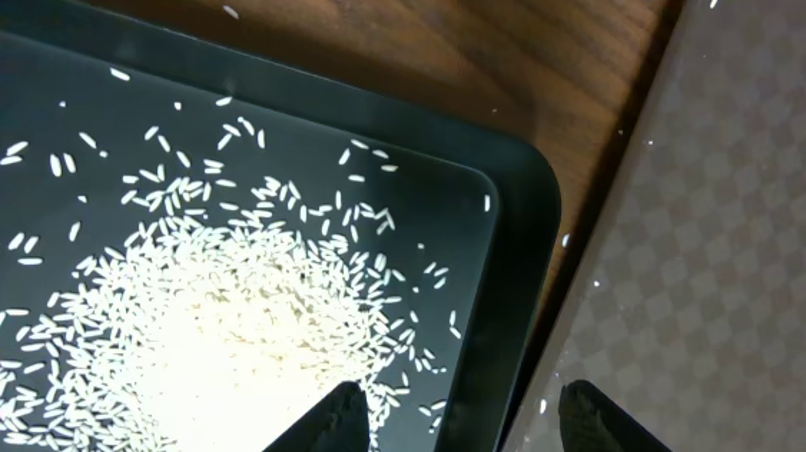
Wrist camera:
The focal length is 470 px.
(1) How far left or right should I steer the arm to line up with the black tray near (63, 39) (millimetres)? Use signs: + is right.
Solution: -132
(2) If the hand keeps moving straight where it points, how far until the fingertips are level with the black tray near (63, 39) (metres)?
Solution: 0.097
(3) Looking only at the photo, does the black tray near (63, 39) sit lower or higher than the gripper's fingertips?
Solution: higher
